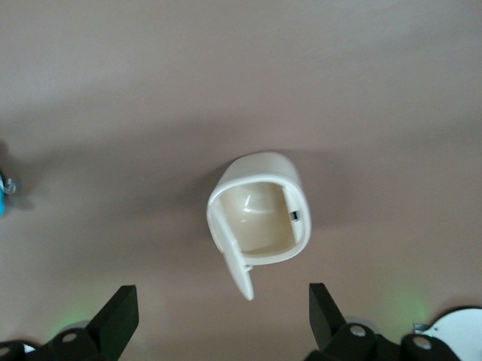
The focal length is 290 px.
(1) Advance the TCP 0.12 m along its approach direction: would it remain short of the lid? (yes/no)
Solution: yes
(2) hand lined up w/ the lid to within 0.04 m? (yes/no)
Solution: no
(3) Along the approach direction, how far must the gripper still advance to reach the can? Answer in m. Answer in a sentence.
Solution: Along the tool axis, the can sits beyond the tool tip by 0.341 m.
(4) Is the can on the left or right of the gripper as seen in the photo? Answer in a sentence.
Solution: To line up with the can, the gripper must shift right.
